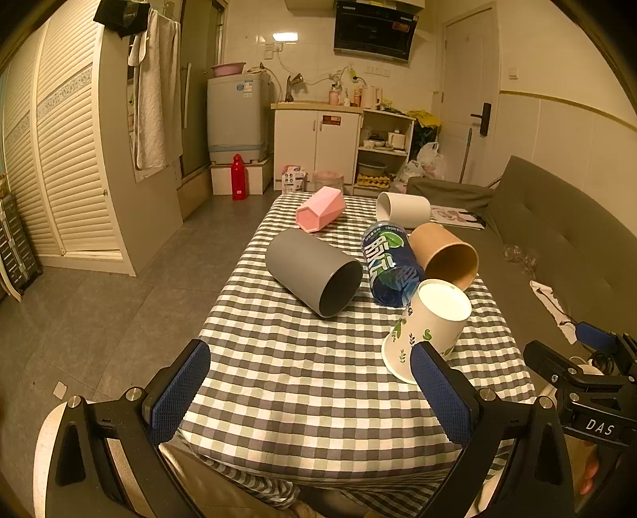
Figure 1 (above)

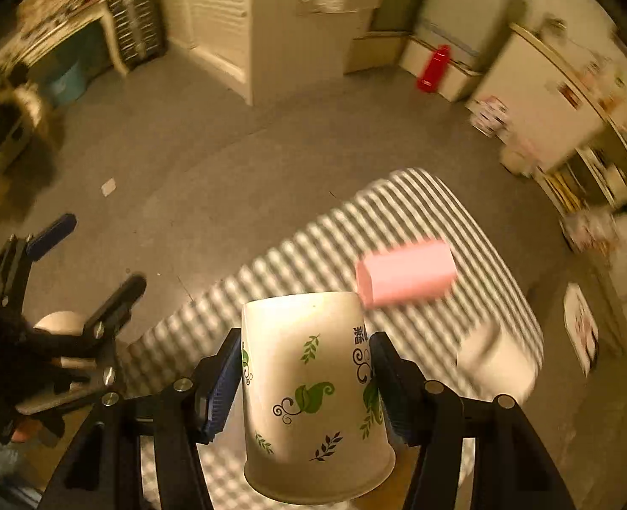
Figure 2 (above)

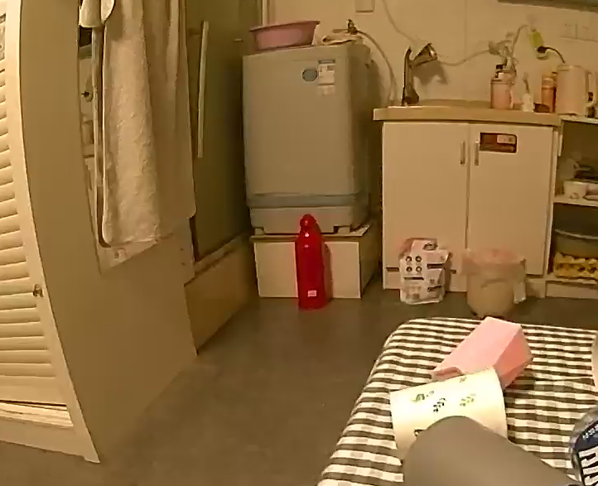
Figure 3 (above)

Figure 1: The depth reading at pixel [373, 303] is 0.292 m.
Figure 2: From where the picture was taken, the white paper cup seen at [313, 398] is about 0.077 m away.
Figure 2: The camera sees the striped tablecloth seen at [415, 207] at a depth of 0.326 m.
